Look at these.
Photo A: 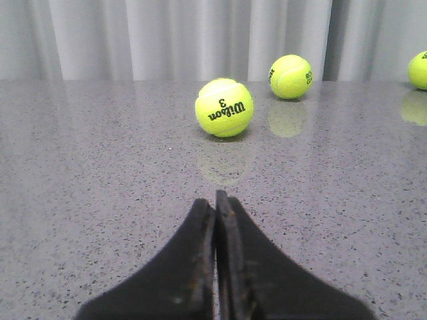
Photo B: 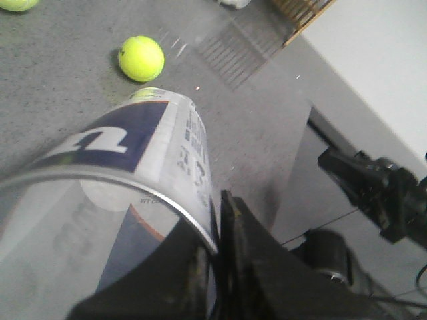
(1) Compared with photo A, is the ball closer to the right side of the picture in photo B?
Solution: no
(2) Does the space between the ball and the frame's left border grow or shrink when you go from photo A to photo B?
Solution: shrink
